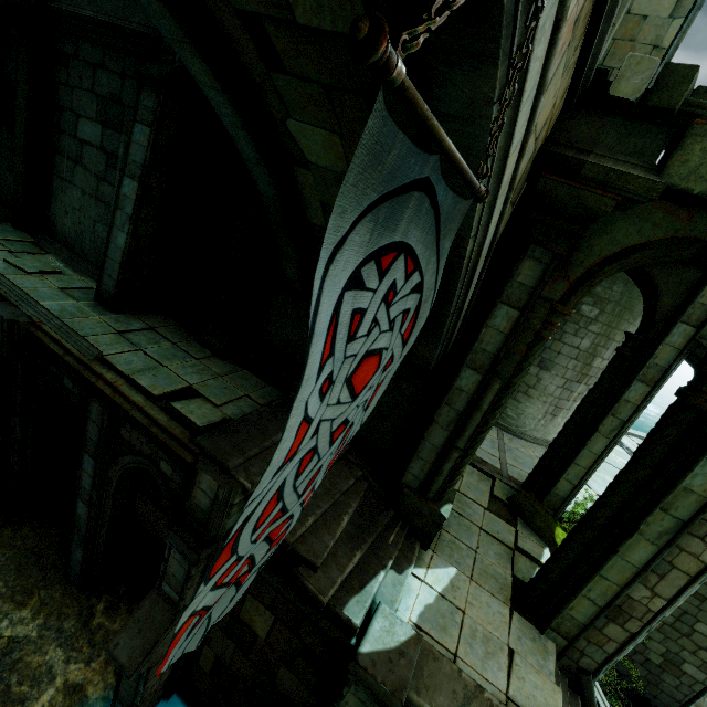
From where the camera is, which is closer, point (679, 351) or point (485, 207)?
point (485, 207)

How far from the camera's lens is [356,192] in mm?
1445

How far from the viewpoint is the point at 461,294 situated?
16.6 ft

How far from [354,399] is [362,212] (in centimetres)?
121

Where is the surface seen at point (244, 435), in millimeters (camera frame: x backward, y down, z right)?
(-6262, 1458, -1927)

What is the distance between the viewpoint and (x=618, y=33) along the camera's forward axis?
1058 cm

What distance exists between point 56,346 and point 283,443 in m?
7.52

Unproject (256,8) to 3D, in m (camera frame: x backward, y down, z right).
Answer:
(-3.01, -2.94, -0.82)

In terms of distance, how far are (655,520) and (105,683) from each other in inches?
422

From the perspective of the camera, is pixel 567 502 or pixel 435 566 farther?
pixel 567 502

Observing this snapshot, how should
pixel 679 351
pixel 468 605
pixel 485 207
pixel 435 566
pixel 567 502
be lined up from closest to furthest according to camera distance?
pixel 485 207
pixel 468 605
pixel 435 566
pixel 679 351
pixel 567 502

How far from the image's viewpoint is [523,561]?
25.3 ft

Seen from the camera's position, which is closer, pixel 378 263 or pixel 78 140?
pixel 378 263

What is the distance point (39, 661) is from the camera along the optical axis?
7031mm

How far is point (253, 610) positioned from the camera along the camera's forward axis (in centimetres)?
600

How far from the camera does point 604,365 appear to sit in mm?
13422

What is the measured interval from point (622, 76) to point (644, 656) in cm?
1319

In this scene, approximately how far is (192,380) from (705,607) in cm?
1314

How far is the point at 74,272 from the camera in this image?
984cm

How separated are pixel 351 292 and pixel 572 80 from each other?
5020 millimetres

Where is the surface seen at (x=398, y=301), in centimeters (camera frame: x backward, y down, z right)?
(-226, -34, 29)

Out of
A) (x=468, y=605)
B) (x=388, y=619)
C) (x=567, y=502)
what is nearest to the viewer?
(x=388, y=619)

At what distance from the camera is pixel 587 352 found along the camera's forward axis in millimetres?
12891
